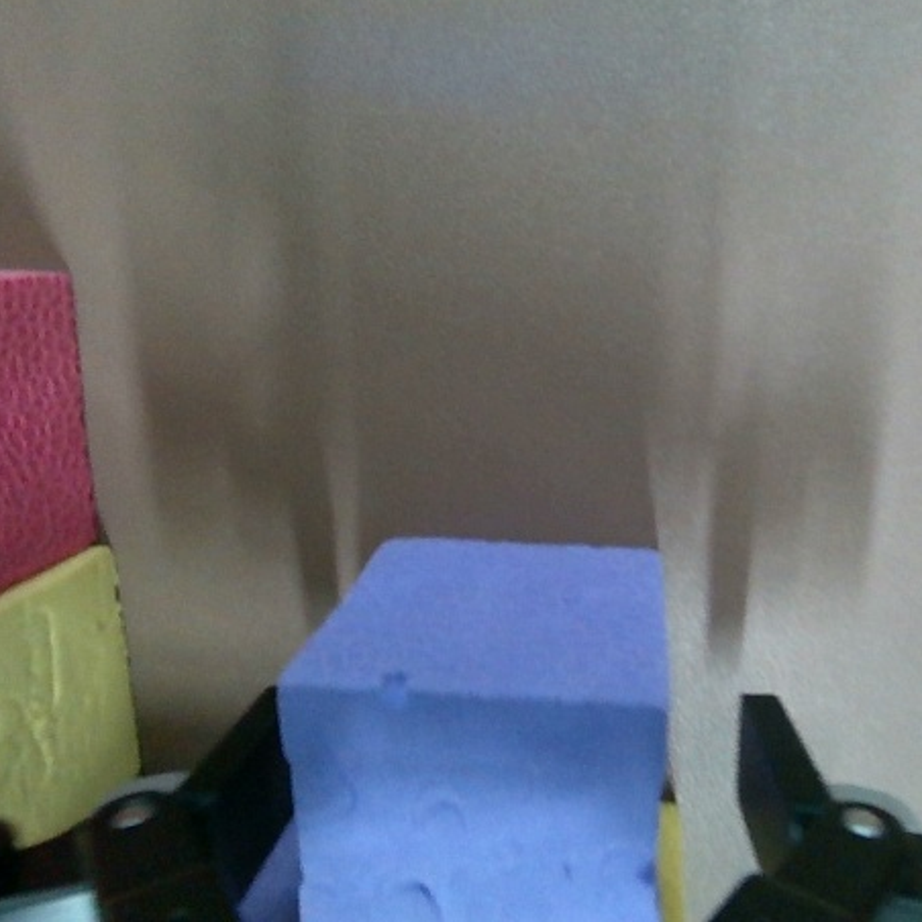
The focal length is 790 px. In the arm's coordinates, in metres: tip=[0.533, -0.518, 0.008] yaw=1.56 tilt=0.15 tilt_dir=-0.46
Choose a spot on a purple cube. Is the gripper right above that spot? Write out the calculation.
Purple cube: pixel (488, 739)
Going straight down, the gripper lands at: (531, 706)
Error right in the picture: about 0.003 m
Error up in the picture: about 0.031 m (as if seen from straight overhead; perspective puts the point's pixel below the landing spot)
Picture right, in the arm's axes = (cos(yaw), sin(yaw)) = (cos(1.56), sin(1.56)) = (0.011, 1.000)
Picture up, in the arm's axes = (-sin(yaw), cos(yaw)) = (-1.000, 0.011)
Move = error right * picture right + error up * picture up = 0.003 * (0.011, 1.000) + 0.031 * (-1.000, 0.011) = (-0.031, 0.003) m
New position = tip + move = (0.533, -0.518) + (-0.031, 0.003) = (0.502, -0.515) m
Distance to move = sqrt((-0.031)^2 + 0.003^2) = 0.031 m
Lined up (within 0.02 m)? 0.031 >= 0.02, so no
